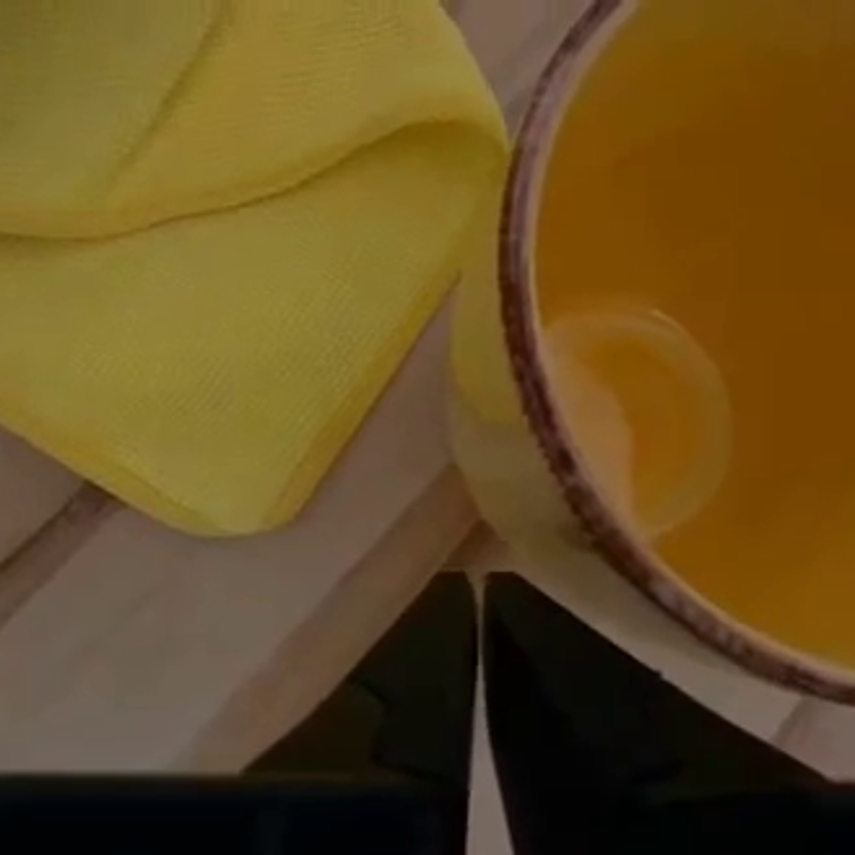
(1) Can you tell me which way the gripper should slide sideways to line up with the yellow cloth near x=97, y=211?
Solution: left
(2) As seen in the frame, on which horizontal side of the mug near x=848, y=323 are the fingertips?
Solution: left
